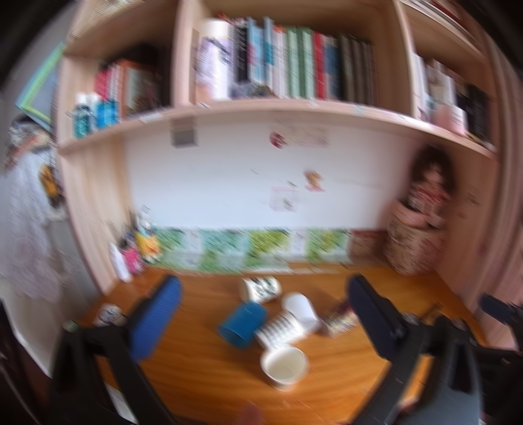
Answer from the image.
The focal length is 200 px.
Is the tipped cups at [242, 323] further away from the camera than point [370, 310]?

Yes.

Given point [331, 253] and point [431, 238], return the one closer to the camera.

point [431, 238]

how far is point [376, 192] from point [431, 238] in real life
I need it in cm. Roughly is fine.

25

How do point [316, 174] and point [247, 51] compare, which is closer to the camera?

point [247, 51]

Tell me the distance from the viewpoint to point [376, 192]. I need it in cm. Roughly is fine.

59

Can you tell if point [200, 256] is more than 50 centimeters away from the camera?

Yes.

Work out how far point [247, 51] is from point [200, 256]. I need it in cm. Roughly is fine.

64

